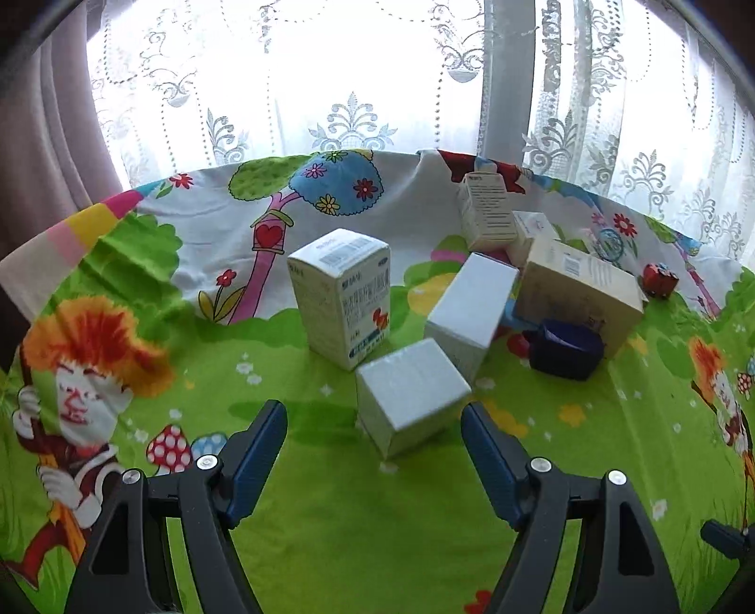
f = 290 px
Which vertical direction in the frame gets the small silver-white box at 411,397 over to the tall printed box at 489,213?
up
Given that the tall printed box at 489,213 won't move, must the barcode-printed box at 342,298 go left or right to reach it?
right
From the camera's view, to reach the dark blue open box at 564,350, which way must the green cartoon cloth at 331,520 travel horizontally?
right
